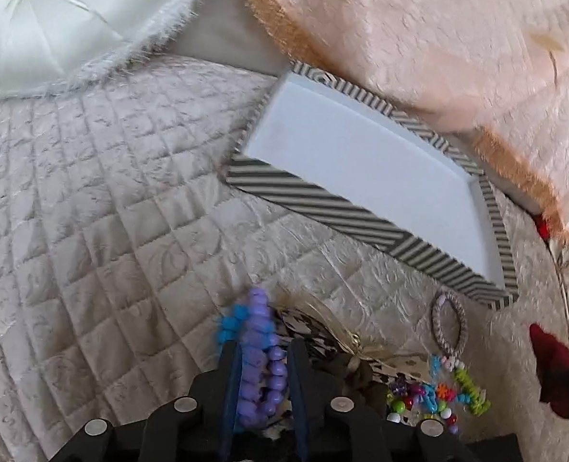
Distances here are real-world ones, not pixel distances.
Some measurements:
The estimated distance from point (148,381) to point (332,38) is 407 millimetres.
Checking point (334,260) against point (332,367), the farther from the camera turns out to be point (334,260).
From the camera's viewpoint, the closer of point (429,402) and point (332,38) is point (429,402).
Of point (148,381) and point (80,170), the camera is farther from point (80,170).
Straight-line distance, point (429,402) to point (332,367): 98 millimetres.
